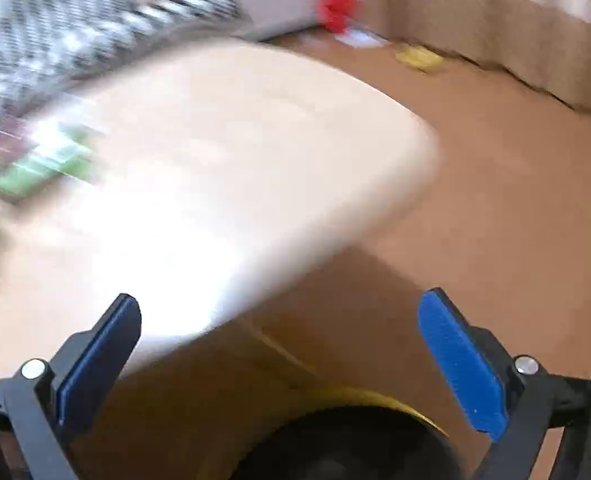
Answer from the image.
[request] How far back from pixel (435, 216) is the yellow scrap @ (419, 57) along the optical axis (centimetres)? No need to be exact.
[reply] 62
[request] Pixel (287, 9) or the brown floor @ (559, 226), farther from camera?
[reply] pixel (287, 9)
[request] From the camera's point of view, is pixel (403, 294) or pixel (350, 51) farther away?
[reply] pixel (350, 51)
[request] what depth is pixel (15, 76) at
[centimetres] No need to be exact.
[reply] 71
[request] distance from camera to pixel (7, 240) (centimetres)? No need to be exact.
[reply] 23
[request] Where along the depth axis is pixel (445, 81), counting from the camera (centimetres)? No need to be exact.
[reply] 133
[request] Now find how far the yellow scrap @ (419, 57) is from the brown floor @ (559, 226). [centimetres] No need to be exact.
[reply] 113
